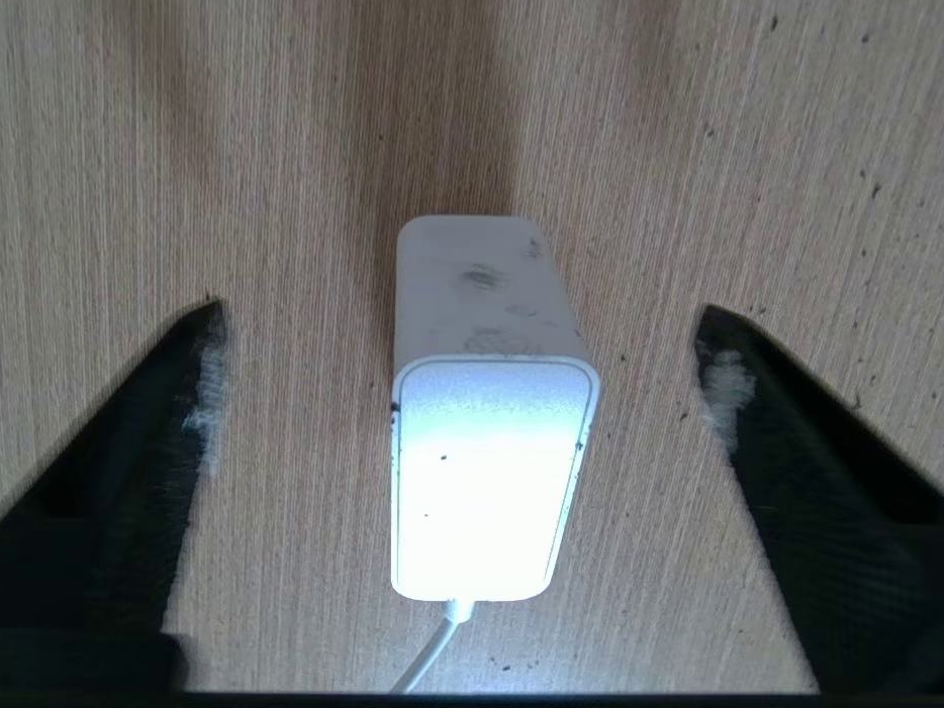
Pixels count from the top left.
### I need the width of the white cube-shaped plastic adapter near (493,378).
Something like 3.1 centimetres.

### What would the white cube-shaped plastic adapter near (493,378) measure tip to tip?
7.4 centimetres.

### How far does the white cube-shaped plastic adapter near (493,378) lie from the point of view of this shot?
9.7 centimetres or so.

